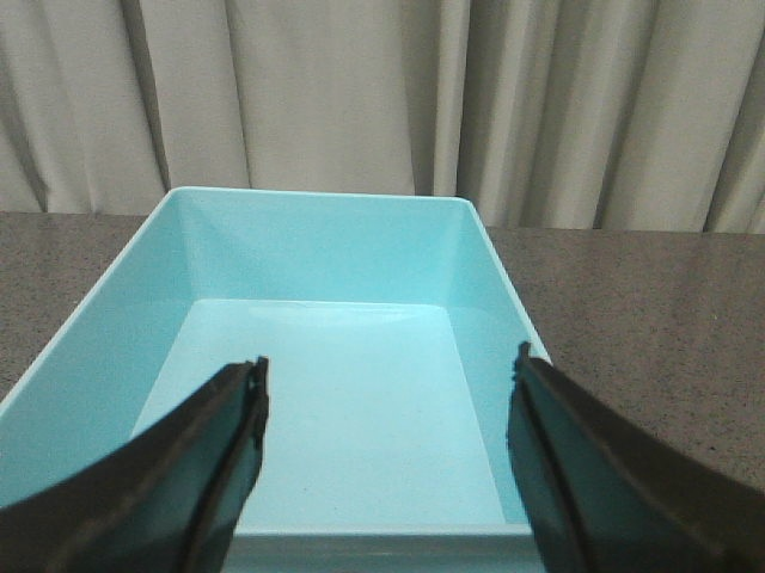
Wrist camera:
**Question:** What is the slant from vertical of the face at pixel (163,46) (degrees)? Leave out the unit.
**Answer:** 1

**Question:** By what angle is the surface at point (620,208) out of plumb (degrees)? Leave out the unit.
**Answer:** 2

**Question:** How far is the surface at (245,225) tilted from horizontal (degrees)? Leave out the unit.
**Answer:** 89

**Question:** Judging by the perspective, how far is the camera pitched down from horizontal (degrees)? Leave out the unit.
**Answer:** 30

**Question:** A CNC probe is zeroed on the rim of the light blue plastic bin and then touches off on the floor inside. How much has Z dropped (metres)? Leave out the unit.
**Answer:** 0.100

